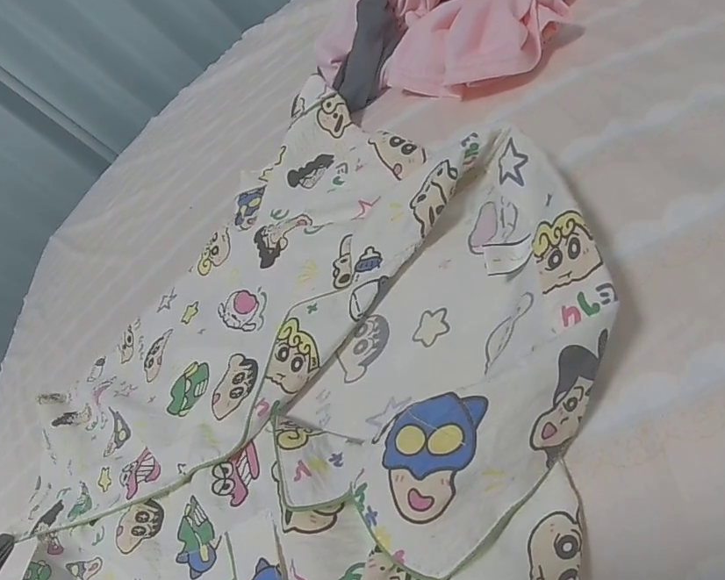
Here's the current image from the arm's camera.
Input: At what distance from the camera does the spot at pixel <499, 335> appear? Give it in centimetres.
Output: I'd say 20.9 centimetres.
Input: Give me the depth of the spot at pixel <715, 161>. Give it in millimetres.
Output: It's about 197 millimetres away.
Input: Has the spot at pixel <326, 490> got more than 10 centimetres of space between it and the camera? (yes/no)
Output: yes
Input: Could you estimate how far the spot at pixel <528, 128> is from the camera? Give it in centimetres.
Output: That's 28.9 centimetres.
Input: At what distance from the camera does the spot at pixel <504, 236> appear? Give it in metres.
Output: 0.240 metres or so.
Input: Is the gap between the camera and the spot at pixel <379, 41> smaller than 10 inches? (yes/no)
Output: no
